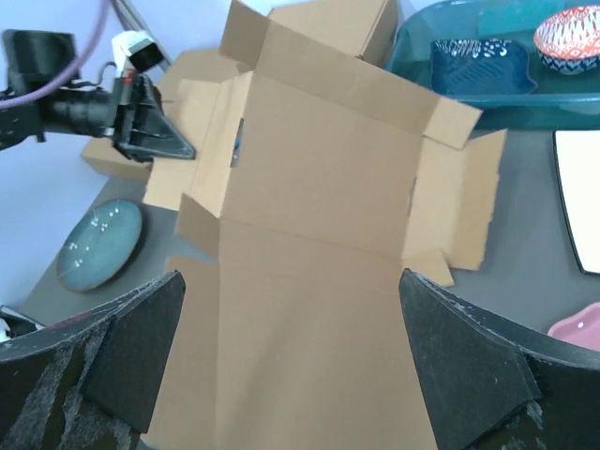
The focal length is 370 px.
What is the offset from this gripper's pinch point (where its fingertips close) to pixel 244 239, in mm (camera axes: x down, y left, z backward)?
(-7, 59, -263)

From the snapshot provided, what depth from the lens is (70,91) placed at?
441 mm

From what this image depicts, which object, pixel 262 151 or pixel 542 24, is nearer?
pixel 262 151

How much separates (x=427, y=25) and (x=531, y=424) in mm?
740

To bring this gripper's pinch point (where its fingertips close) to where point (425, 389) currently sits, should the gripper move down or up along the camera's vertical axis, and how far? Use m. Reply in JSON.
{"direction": "down", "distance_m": 0.034}

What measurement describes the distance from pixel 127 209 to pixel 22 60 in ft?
1.307

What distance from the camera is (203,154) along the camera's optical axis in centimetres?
45.3

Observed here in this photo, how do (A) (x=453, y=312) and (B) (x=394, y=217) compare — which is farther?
(B) (x=394, y=217)

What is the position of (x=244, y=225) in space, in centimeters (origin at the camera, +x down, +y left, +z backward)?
(-0.3, 6.3, -41.9)

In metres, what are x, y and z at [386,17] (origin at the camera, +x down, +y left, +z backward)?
(-0.367, -0.151, -0.633)

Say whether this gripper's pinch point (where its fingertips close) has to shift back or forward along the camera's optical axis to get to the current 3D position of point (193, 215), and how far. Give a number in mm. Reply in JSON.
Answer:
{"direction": "forward", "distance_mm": 234}

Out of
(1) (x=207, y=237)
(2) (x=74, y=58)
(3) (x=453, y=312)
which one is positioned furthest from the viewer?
(2) (x=74, y=58)

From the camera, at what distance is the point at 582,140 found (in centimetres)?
48.6

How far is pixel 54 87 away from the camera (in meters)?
0.385

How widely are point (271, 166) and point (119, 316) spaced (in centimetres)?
35.9

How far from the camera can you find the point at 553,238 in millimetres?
455

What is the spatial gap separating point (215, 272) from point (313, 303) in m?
0.115

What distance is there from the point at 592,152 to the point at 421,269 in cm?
26.9

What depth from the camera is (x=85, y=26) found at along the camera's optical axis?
33.21 inches

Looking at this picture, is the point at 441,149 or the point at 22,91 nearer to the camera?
the point at 22,91

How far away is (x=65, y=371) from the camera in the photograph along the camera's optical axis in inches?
2.88

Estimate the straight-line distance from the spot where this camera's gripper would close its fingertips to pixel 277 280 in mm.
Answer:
264

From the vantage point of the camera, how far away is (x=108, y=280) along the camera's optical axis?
0.706 m

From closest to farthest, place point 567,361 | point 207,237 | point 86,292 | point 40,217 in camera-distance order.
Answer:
point 567,361
point 207,237
point 86,292
point 40,217

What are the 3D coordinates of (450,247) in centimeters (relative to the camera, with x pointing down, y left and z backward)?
(2.5, -19.9, -48.5)

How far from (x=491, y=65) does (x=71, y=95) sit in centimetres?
62.6

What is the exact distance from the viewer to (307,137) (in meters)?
0.462
